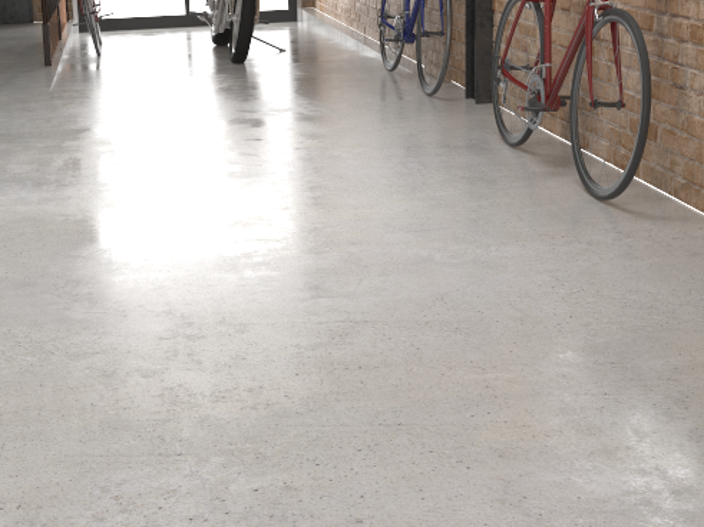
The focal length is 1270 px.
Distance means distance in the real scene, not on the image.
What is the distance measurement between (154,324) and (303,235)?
100 centimetres

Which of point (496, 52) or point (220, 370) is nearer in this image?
point (220, 370)

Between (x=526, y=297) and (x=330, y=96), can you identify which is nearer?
(x=526, y=297)

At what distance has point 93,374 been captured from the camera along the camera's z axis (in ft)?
10.3

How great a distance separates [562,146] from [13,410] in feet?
11.3

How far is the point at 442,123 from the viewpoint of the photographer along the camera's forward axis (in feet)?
20.9

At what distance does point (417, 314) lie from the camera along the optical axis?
3555 mm

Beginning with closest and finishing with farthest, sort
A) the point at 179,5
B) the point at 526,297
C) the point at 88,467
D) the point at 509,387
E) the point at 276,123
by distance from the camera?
the point at 88,467, the point at 509,387, the point at 526,297, the point at 276,123, the point at 179,5

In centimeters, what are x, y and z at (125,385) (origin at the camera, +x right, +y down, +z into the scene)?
(-55, 30, 305)

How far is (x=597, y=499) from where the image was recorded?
2.51 m

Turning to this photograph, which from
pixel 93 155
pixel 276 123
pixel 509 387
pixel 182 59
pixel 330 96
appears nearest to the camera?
pixel 509 387

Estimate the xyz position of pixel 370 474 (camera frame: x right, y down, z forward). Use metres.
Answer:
(0.03, 0.42, 2.60)

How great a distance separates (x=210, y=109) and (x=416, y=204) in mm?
2495

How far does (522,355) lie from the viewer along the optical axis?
3.24m

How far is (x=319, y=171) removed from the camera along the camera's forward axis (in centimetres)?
537

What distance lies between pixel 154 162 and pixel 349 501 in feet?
11.0

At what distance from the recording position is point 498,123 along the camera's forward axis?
5.94m

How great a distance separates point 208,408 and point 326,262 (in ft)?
3.95

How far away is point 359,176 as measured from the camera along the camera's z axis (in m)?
5.25

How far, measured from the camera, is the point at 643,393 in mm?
3012

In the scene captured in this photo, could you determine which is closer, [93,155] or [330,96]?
[93,155]

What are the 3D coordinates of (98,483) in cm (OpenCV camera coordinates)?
(-51, 45, 255)

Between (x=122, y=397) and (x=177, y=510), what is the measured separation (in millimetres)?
600
